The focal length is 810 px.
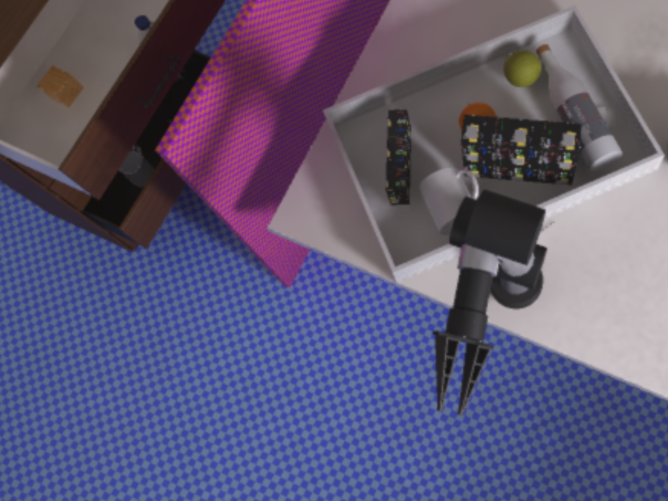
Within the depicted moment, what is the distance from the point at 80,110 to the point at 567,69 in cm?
109.8

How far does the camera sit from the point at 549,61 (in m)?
1.700

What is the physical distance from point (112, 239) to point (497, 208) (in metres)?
1.579

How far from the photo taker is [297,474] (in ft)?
7.309

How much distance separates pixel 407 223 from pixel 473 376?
512mm

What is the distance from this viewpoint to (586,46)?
172.9 centimetres

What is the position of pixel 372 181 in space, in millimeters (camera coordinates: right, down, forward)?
(84, -151, 1756)

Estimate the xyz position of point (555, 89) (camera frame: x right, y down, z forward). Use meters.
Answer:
(0.468, -0.341, 1.664)

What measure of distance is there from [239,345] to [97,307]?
17.76 inches

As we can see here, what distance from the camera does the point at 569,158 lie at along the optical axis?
154.0cm

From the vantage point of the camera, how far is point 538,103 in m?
1.737

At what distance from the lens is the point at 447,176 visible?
1.632 m

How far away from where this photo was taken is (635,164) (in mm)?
1579

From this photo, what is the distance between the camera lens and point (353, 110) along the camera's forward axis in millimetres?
1779
